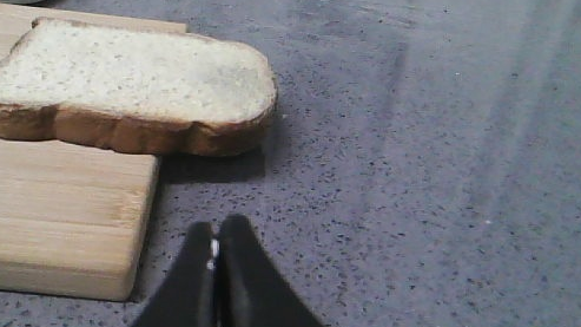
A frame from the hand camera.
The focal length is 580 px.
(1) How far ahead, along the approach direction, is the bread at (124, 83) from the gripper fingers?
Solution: About 16.8 cm
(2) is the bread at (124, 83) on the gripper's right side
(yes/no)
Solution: No
